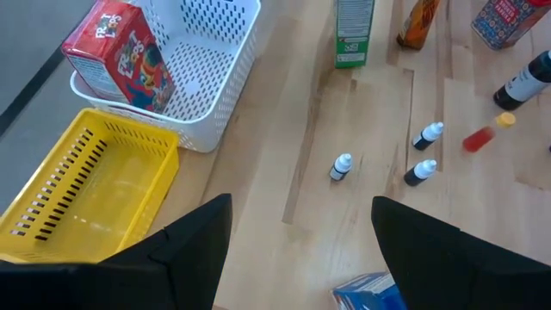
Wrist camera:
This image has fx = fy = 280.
Along the optical axis, the spot at 27,175 lies beyond the yellow bin at pixel 95,180 by 88.1 cm.
The depth at the spot at 228,219 is 9.9 cm.
Relative to the camera, the spot at 477,159 sits at a depth of 34.9 cm.
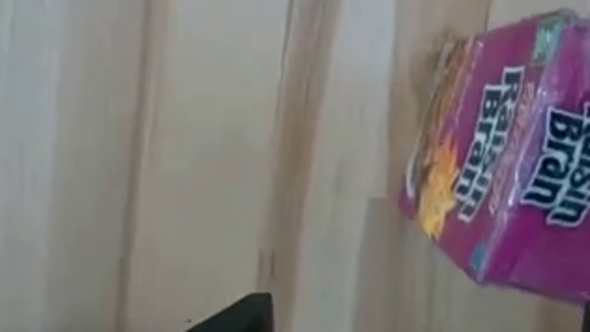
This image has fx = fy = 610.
The depth at the pink raisin bran box at pixel 559,154 is 13.9 cm.
Relative to the camera, the spot at 418,98 sits at a depth of 26.1 cm.
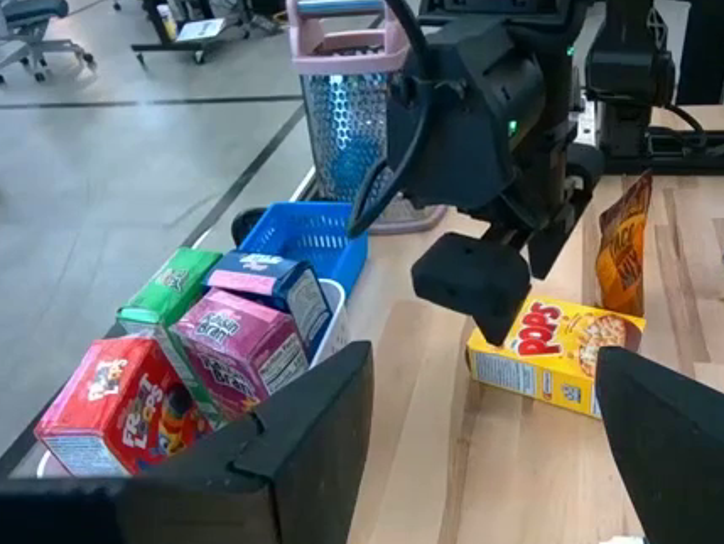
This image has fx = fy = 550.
The depth at the brown packet at pixel 623,244 is 41.5 cm.
Relative to the camera, the box at pixel 542,353 sits at a depth of 39.1 cm.
